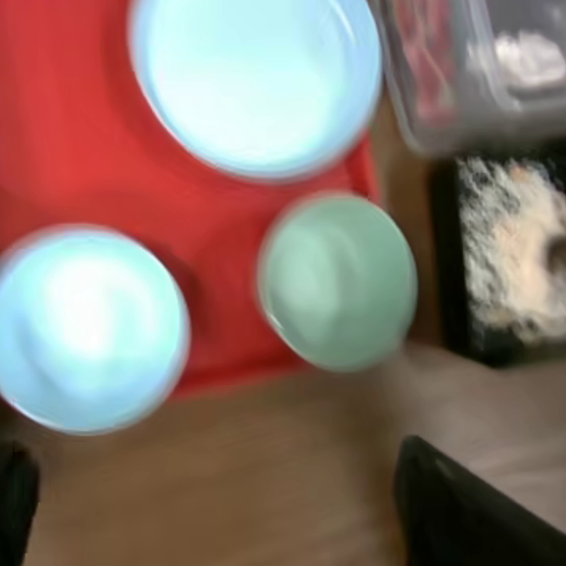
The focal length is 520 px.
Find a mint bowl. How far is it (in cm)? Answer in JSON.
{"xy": [338, 281], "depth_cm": 39.0}
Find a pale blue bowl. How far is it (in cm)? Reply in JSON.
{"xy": [81, 327], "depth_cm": 33.8}
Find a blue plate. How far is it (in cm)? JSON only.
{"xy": [257, 75], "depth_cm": 38.5}
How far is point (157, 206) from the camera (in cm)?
36.3
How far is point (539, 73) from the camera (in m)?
0.430
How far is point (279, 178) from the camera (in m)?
0.389
